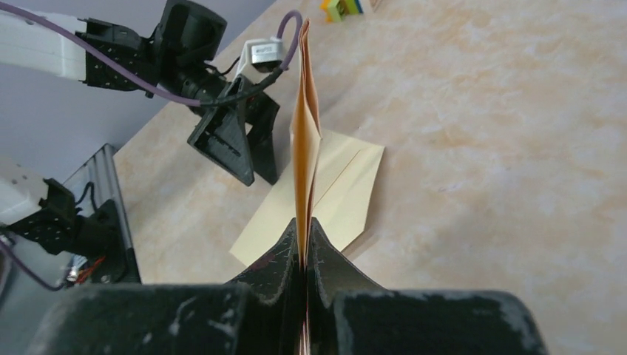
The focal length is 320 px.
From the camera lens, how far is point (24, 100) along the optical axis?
64.2 centimetres

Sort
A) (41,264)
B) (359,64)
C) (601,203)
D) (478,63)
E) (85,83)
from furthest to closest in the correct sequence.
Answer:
1. (41,264)
2. (359,64)
3. (478,63)
4. (85,83)
5. (601,203)

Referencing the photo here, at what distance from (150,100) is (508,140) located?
2.491ft

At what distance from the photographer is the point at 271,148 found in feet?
1.52

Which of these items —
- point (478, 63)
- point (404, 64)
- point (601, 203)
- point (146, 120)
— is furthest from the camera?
point (146, 120)

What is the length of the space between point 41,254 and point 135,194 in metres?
0.26

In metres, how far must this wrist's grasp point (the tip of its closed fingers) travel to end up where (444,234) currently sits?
0.23

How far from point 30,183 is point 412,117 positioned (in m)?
0.54

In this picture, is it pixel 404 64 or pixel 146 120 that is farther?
pixel 146 120

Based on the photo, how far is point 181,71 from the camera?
1.314ft

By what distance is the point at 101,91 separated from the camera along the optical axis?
2.317ft

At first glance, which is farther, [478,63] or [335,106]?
[335,106]

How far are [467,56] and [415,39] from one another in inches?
3.53

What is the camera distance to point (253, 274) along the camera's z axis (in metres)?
0.08

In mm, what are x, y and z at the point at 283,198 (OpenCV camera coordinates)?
(-42, 26, 444)

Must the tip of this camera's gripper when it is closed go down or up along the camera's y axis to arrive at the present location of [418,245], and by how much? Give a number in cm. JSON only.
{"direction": "down", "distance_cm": 4.8}

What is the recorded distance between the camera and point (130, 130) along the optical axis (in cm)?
78.9

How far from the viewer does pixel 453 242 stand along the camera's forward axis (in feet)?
1.05

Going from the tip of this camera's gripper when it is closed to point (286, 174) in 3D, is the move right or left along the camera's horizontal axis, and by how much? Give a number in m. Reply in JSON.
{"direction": "left", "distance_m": 0.035}

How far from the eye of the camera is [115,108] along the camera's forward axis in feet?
2.44

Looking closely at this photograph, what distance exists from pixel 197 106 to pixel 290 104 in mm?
173

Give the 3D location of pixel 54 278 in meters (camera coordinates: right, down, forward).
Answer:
(-0.488, 0.186, 0.594)

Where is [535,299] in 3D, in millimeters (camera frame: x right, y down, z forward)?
(188, 101, 268)

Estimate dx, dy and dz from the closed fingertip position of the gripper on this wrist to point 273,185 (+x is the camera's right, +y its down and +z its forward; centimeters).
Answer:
(-5.4, -1.3, 31.3)

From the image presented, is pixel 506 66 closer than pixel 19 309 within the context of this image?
Yes

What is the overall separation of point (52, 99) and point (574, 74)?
0.90 metres

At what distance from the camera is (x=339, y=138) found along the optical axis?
17.70 inches
